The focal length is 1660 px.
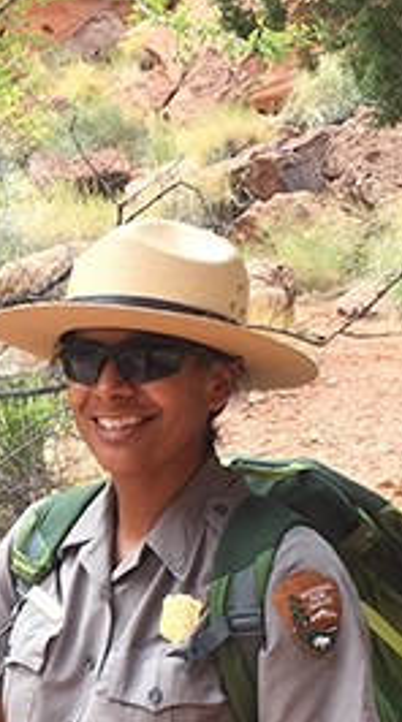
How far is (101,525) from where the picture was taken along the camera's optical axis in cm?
211

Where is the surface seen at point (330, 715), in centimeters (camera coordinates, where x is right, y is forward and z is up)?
(15, 184, -40)

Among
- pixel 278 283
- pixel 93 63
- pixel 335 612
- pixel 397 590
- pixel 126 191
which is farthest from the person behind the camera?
pixel 93 63

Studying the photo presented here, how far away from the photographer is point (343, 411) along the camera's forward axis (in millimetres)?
9527

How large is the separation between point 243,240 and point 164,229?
11.1 metres

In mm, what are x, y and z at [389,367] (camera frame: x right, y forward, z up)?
(1178, 10380, -44)

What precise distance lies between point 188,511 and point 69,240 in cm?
1074

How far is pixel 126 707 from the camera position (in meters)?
1.92

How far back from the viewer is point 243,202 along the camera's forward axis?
47.2ft

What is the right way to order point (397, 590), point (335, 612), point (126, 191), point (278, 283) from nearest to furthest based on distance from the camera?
1. point (335, 612)
2. point (397, 590)
3. point (278, 283)
4. point (126, 191)

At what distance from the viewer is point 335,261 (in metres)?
12.4

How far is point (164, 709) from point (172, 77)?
17.8 m

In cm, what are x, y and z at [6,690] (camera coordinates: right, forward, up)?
(-25, 208, -42)

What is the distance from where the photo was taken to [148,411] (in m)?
2.03

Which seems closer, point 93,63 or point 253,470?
point 253,470

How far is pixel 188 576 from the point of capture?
78.0 inches

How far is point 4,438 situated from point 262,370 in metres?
4.51

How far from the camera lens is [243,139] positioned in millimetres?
16463

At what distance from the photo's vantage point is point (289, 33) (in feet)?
15.2

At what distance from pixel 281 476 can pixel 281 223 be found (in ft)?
37.0

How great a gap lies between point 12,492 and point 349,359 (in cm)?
464

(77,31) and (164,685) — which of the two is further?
(77,31)

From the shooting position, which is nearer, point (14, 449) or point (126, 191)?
point (14, 449)
